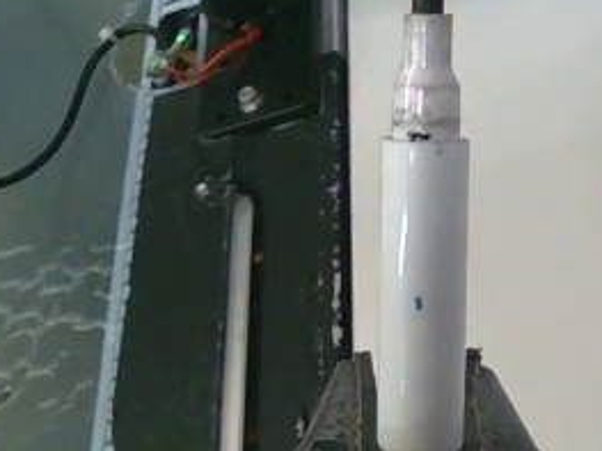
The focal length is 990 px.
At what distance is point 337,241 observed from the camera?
1.581 ft

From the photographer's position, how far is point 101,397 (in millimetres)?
492

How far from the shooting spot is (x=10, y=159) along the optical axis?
625 mm

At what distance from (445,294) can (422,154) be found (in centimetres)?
1.5

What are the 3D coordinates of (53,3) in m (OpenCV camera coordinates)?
(-0.162, -0.148, 0.696)

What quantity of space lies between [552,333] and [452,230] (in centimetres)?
32.0

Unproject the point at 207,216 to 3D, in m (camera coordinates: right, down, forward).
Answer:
(-0.046, -0.004, 0.524)

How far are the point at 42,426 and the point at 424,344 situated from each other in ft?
1.410

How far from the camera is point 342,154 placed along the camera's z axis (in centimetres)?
51.1

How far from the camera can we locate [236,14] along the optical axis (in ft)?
1.869

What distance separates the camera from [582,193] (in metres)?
0.433

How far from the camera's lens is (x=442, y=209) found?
0.326 feet

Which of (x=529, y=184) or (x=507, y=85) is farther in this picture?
(x=507, y=85)

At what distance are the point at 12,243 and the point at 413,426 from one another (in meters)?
0.509

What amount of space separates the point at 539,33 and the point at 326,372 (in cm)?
20.3

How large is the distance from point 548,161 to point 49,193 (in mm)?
292

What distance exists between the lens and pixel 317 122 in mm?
528

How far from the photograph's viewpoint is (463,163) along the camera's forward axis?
0.100 m

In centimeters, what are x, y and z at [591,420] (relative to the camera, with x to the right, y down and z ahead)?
(11.5, 7.7, 37.6)
